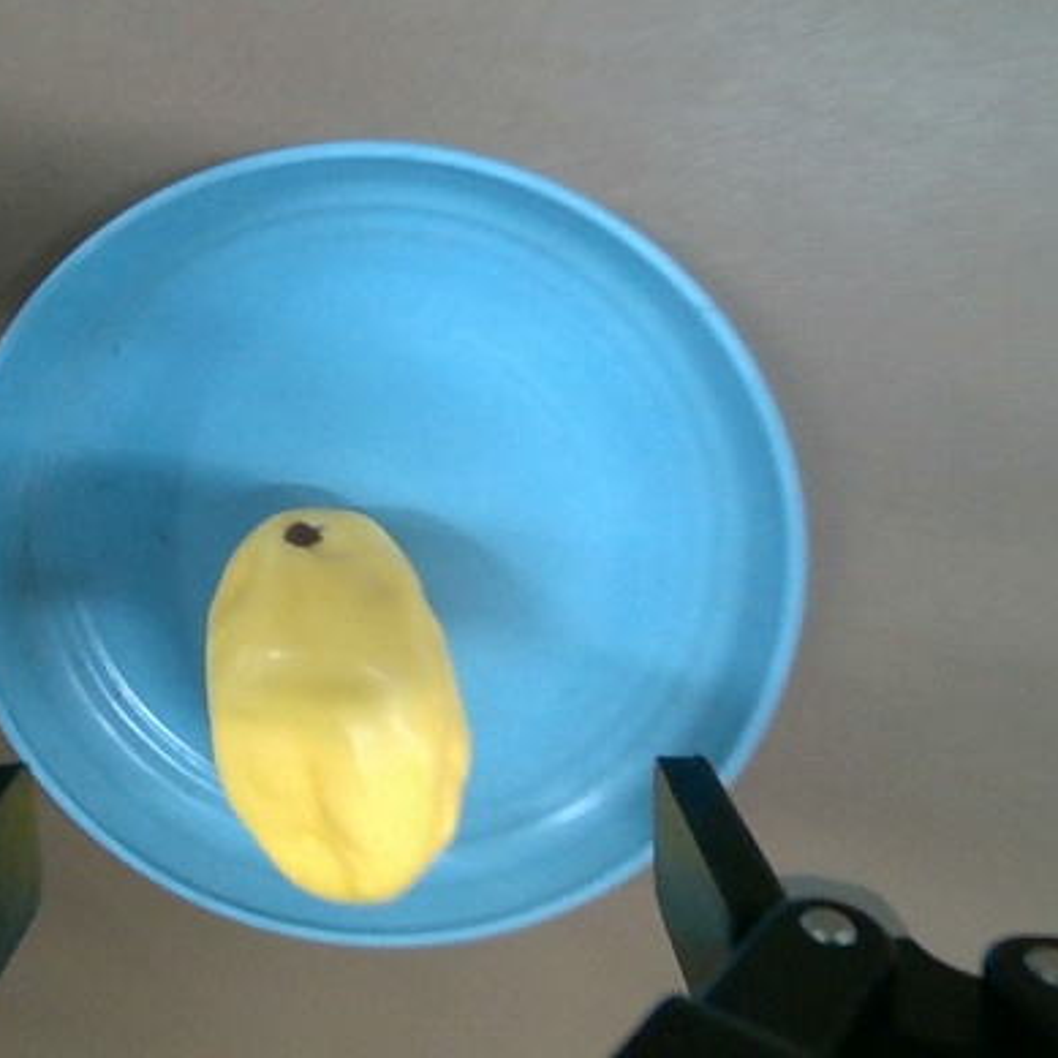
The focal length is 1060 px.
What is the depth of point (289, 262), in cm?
24.1
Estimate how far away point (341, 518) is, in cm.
22.6
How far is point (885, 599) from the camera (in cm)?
25.9
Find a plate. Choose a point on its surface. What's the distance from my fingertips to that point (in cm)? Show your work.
Where the fingertips would meet: at (347, 792), depth ≈ 16.4 cm
Plate: at (406, 335), depth ≈ 24.6 cm
Ahead = object depth − fingertip depth = 24.6 − 16.4 = 8.2 cm
Right of the fingertips ≈ 0.8 cm
Down from the fingertips ≈ -7.7 cm
Distance = √(ahead² + right² + down²) = √(8.2² + 0.8² + (-7.7)²) = 11.3 cm
